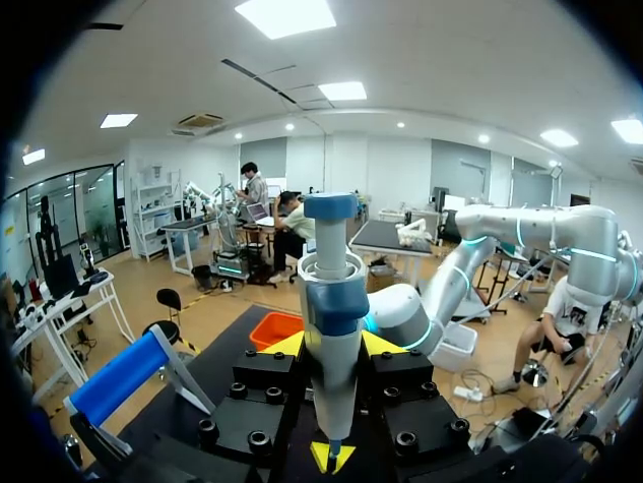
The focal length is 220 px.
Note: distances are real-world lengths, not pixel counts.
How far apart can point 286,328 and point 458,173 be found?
17.534ft

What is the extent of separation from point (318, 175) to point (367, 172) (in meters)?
1.266

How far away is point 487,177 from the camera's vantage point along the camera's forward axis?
13.297 ft

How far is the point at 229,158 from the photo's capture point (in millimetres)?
5738

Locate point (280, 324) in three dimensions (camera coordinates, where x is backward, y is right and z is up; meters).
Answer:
(-0.685, -0.140, -0.281)

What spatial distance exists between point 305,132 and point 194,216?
3428 millimetres

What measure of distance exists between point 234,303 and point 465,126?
4532 mm

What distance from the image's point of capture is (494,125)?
2.436 metres

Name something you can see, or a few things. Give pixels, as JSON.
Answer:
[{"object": "pipette", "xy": [332, 303]}]

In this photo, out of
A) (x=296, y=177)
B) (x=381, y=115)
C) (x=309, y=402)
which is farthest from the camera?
(x=296, y=177)

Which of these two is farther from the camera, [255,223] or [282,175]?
[282,175]

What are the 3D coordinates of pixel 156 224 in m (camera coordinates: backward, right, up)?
(-3.536, -3.439, 0.410)

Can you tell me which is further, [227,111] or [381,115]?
[381,115]

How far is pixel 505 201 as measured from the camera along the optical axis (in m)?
3.999

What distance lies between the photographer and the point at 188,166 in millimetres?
4354

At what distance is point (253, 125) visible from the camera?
12.452 feet

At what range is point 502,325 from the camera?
160.5 centimetres

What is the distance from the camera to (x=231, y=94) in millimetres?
2323
